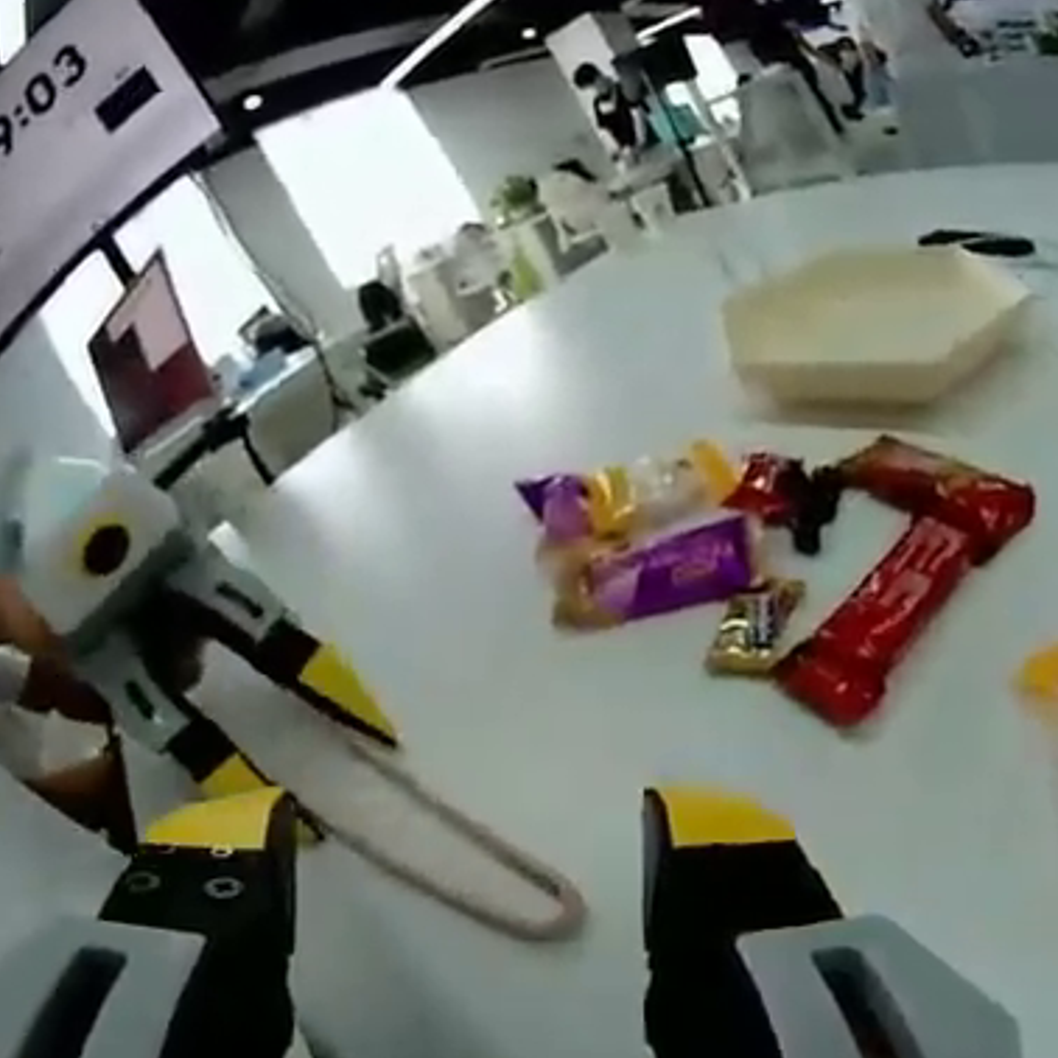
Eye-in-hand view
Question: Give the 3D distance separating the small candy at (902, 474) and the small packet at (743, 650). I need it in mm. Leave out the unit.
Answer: 103

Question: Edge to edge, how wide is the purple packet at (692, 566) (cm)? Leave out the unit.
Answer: 2.7

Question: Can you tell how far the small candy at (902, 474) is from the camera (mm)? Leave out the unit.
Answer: 189

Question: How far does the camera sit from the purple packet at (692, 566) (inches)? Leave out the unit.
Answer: 8.3

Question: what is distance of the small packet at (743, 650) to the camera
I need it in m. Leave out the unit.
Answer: 0.177

